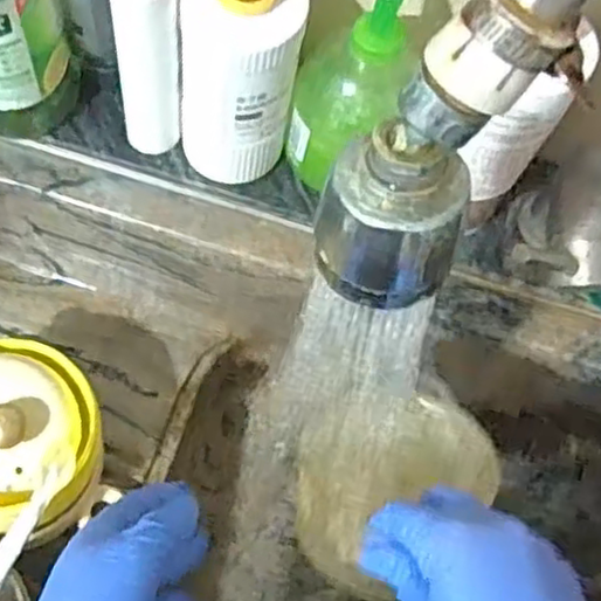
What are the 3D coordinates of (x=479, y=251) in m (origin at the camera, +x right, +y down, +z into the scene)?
(0.121, -0.033, 0.598)

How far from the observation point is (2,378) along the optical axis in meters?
0.529

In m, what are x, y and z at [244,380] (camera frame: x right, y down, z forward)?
(-0.048, 0.067, 0.680)

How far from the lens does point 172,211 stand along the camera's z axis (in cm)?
60.0

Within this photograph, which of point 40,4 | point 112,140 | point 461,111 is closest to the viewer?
point 461,111

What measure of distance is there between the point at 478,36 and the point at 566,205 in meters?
0.319

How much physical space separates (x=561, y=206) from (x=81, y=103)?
0.343 metres

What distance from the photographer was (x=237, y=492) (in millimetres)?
684

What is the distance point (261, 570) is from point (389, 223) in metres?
0.490

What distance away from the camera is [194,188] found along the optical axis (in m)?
0.590

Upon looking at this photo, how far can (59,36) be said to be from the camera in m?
0.529

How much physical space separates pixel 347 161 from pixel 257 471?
45.7cm

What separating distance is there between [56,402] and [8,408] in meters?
0.034

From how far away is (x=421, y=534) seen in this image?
367 millimetres

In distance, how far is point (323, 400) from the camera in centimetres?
70.0

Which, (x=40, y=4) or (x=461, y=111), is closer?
(x=461, y=111)

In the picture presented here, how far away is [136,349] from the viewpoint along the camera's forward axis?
0.636 meters

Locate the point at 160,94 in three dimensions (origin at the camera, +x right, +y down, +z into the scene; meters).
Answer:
(-0.095, -0.138, 0.539)

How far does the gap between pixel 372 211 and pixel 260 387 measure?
43.2 centimetres

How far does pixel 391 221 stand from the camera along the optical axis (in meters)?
0.271

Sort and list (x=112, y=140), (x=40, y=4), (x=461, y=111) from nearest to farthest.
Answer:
1. (x=461, y=111)
2. (x=40, y=4)
3. (x=112, y=140)

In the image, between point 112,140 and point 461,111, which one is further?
point 112,140
